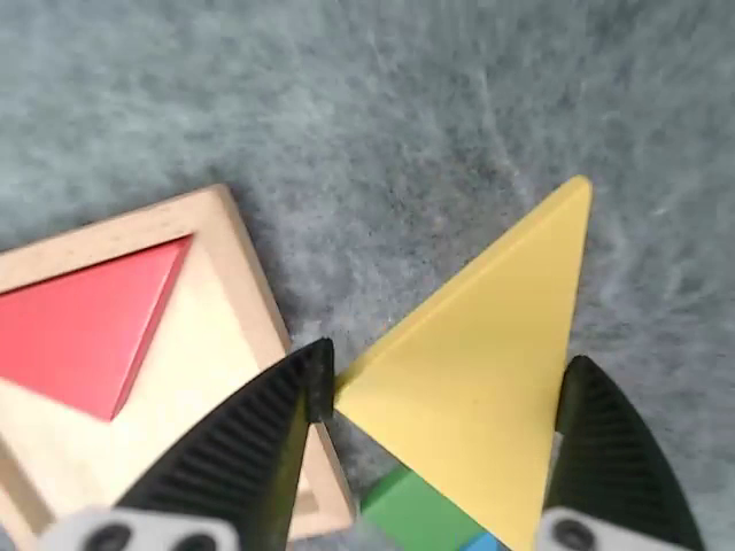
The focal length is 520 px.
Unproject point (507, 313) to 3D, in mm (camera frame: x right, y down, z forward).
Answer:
(27, 8, 109)

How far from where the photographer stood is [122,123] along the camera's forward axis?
143 millimetres

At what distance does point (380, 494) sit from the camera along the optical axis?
6.91 inches

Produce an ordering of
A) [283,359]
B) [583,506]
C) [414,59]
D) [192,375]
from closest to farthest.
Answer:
1. [583,506]
2. [283,359]
3. [414,59]
4. [192,375]

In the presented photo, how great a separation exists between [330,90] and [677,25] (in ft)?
0.291

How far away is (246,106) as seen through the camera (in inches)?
5.52

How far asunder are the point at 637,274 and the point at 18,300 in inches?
7.14

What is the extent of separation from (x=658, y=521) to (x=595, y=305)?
3.45 inches

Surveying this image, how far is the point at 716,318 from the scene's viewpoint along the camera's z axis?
0.155 metres

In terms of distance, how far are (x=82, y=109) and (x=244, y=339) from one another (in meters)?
0.079

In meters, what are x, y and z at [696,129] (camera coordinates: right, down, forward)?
(0.084, -0.039, 0.137)

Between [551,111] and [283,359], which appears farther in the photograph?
[551,111]

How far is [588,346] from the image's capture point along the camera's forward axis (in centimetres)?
16.0

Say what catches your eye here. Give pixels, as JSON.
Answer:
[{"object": "yellow triangle", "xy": [482, 380]}]

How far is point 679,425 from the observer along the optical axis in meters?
0.168

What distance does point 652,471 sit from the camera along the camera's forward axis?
8.6cm

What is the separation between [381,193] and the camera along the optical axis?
0.147 m

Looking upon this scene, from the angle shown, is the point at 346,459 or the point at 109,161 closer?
the point at 109,161
